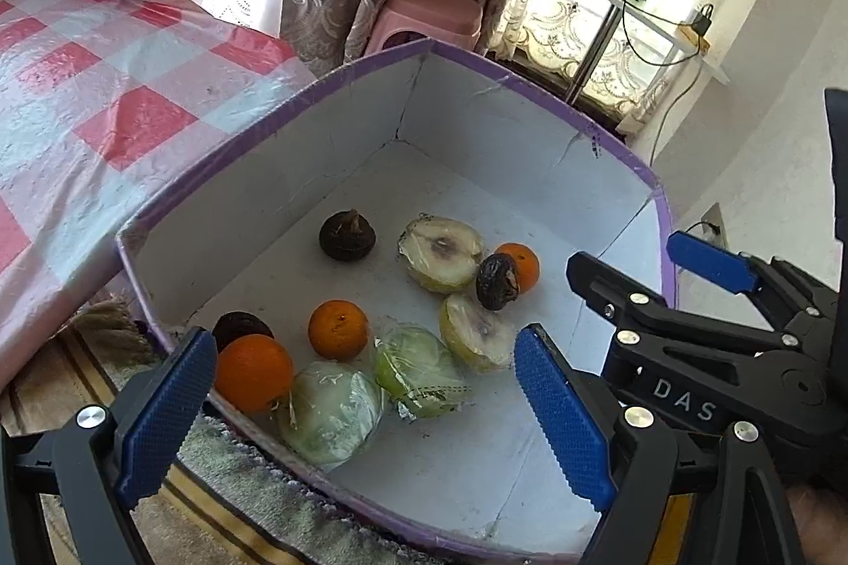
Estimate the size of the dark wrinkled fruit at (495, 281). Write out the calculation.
True size ≈ 3.8 cm
Edge pixels: (492, 254), (499, 309)
Apparent size = √((499 − 492)² + (309 − 254)²) = 55 px
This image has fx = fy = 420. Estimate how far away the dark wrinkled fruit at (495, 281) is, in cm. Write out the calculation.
Distance = focal length × true size / apparent size = 420 × 3.8 / 55 = 29.0 cm
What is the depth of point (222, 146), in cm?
19.5
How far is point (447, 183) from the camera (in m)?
0.385
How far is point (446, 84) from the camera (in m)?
0.350
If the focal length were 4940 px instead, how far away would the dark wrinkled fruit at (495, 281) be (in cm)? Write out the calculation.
Distance = focal length × true size / apparent size = 4940 × 3.8 / 55 = 341.3 cm
